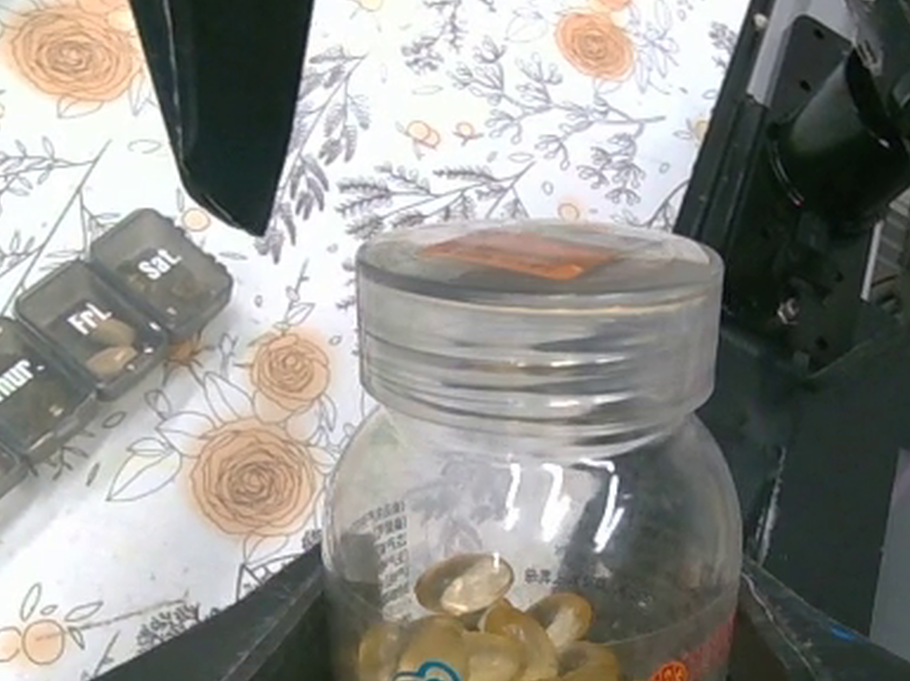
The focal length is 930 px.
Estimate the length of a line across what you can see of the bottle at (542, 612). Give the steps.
Physical size ≈ 4.6 cm
Opposite edges: (332, 612), (733, 612)
Apparent size = 733 - 332 = 401 px
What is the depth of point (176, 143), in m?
0.10
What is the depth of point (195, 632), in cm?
10.0
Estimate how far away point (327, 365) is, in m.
0.33
